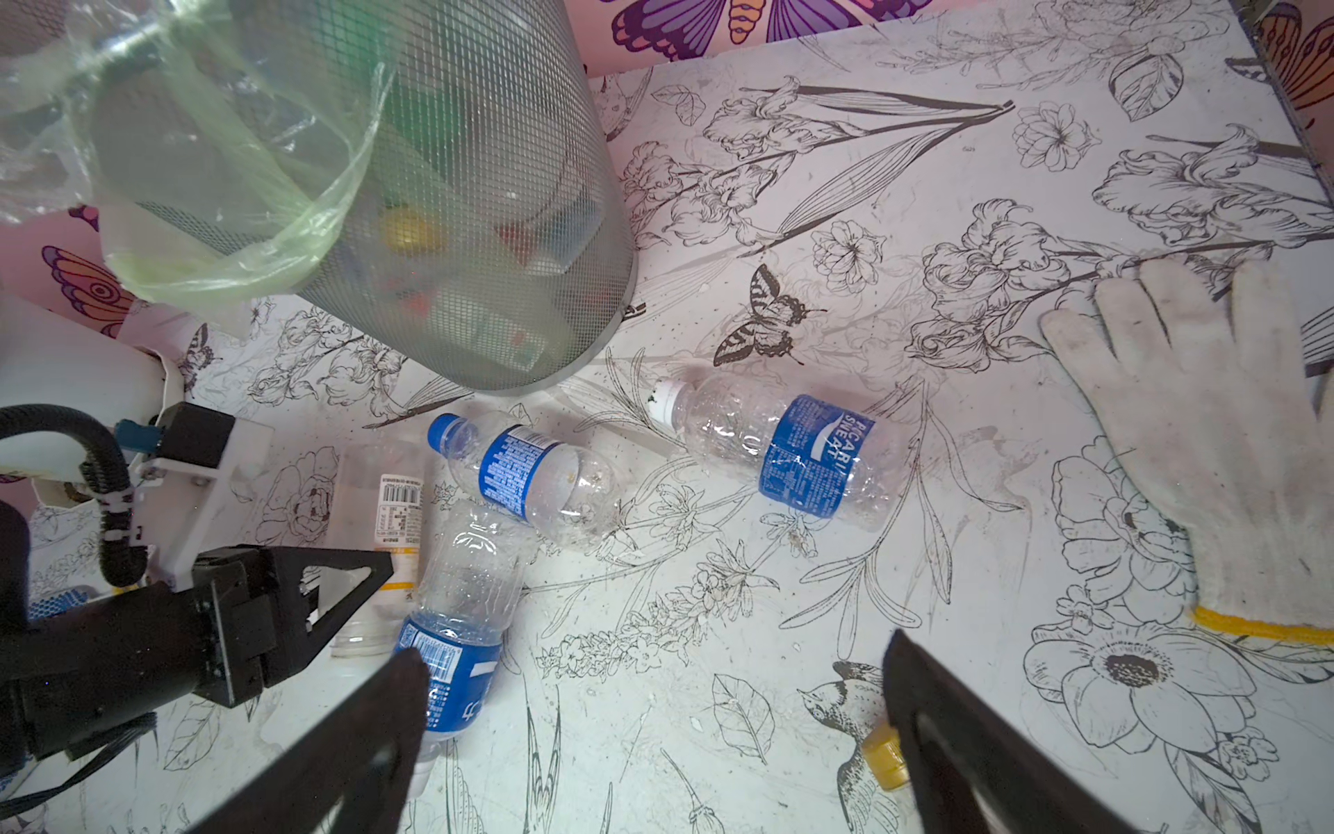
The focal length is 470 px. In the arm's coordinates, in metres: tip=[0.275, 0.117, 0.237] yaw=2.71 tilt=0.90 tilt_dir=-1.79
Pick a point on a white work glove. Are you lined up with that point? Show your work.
White work glove: at (1206, 481)
Spot straight below the gripper: (748, 644)
Error right in the picture ≈ 0.260 m
Error up in the picture ≈ 0.081 m
Picture right, in the arm's axes = (cos(yaw), sin(yaw)) = (cos(2.71), sin(2.71)) = (-0.908, 0.418)
Picture up, in the arm's axes = (-sin(yaw), cos(yaw)) = (-0.418, -0.908)
Move = error right × picture right + error up × picture up = 0.260 × (-0.908, 0.418) + 0.081 × (-0.418, -0.908) = (-0.270, 0.035) m
Goal = tip + move = (0.275, 0.117) + (-0.270, 0.035) = (0.005, 0.152) m
Length of the move = √((-0.270)² + 0.035²) = 0.272 m
Lined up (within 0.02 m)? 0.272 ≥ 0.02, so no
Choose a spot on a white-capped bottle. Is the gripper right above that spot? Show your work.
White-capped bottle: at (470, 589)
Spot straight below the gripper: (748, 644)
Error right in the picture ≈ -0.175 m
Error up in the picture ≈ 0.029 m
Picture right, in the arm's axes = (cos(yaw), sin(yaw)) = (cos(2.71), sin(2.71)) = (-0.908, 0.418)
Picture up, in the arm's axes = (-sin(yaw), cos(yaw)) = (-0.418, -0.908)
Move = error right × picture right + error up × picture up = -0.175 × (-0.908, 0.418) + 0.029 × (-0.418, -0.908) = (0.147, -0.099) m
Goal = tip + move = (0.275, 0.117) + (0.147, -0.099) = (0.422, 0.018) m
Length of the move = √(0.147² + (-0.099)²) = 0.177 m
Lined up (within 0.02 m)? 0.177 ≥ 0.02, so no
